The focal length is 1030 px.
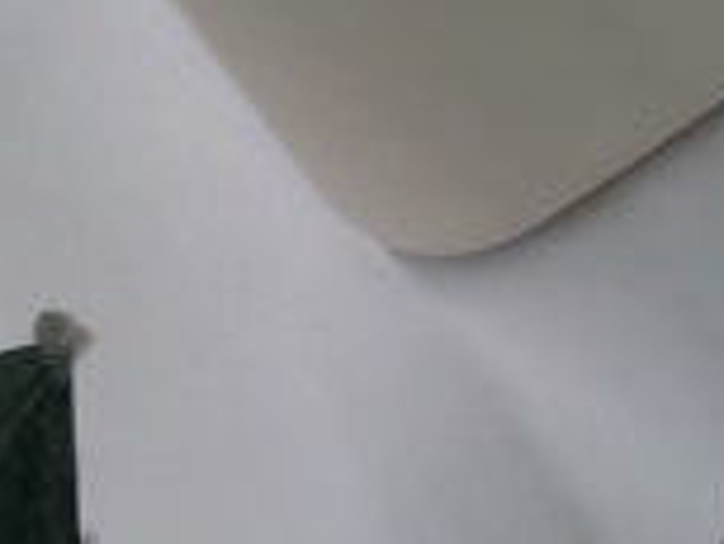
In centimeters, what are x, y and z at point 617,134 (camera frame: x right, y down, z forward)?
(4.8, -2.6, 20.0)

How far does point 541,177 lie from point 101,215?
12.4 centimetres

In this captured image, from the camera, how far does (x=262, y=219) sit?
249 millimetres

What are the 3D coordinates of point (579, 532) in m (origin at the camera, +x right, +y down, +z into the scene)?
(0.040, 0.048, 0.188)

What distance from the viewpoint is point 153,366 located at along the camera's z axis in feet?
0.784

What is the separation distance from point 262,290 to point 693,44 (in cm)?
10.6

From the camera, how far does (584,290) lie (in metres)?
0.211

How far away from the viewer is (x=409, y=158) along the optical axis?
185mm

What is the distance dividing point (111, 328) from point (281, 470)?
0.207ft

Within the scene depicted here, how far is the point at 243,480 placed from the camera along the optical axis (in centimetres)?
21.6

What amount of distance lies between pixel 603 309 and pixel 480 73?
0.202 ft

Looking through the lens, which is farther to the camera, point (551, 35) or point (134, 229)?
point (134, 229)

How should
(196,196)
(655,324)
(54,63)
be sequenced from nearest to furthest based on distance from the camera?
1. (655,324)
2. (196,196)
3. (54,63)

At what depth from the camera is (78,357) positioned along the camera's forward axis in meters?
0.248

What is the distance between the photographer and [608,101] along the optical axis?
19.2cm

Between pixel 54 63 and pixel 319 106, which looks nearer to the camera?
pixel 319 106

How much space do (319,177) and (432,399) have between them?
0.052 m

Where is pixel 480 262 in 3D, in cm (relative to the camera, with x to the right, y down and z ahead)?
(2.5, -0.2, 22.3)

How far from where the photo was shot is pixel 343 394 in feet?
0.716

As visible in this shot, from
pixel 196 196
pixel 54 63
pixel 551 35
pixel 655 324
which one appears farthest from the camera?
pixel 54 63

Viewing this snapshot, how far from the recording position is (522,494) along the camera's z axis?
0.195 m

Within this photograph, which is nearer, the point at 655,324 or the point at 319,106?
the point at 319,106
